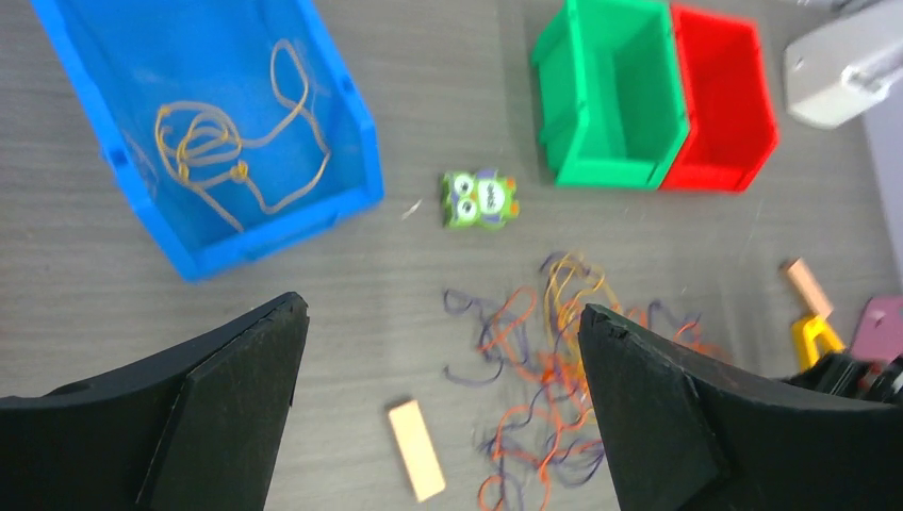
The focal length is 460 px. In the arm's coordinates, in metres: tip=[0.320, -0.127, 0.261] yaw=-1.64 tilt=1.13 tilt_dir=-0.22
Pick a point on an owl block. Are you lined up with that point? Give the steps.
Owl block: pixel (480, 204)
Going straight down, the gripper lands at: (354, 346)
Error right in the picture ~ 0.105 m
Error up in the picture ~ 0.127 m
Picture right, in the arm's axes = (cos(yaw), sin(yaw)) = (cos(-1.64), sin(-1.64)) = (-0.069, -0.998)
Picture up, in the arm's axes = (-sin(yaw), cos(yaw)) = (0.998, -0.069)
Move = error right * picture right + error up * picture up = 0.105 * (-0.069, -0.998) + 0.127 * (0.998, -0.069) = (0.120, -0.114) m
Target = tip + move = (0.320, -0.127) + (0.120, -0.114) = (0.440, -0.241) m
Distance to move = sqrt(0.120**2 + (-0.114)**2) = 0.166 m
Lined up (within 0.02 m)? 0.166 >= 0.02, so no
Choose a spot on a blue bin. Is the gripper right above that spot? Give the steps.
Blue bin: pixel (151, 53)
Going straight down, the gripper lands at: (354, 346)
Error right in the picture ~ -0.174 m
Error up in the picture ~ 0.229 m
Picture right, in the arm's axes = (cos(yaw), sin(yaw)) = (cos(-1.64), sin(-1.64)) = (-0.069, -0.998)
Picture up, in the arm's axes = (-sin(yaw), cos(yaw)) = (0.998, -0.069)
Move = error right * picture right + error up * picture up = -0.174 * (-0.069, -0.998) + 0.229 * (0.998, -0.069) = (0.241, 0.158) m
Target = tip + move = (0.320, -0.127) + (0.241, 0.158) = (0.561, 0.031) m
Distance to move = sqrt(0.241**2 + 0.158**2) = 0.288 m
Lined up (within 0.02 m)? 0.288 >= 0.02, so no
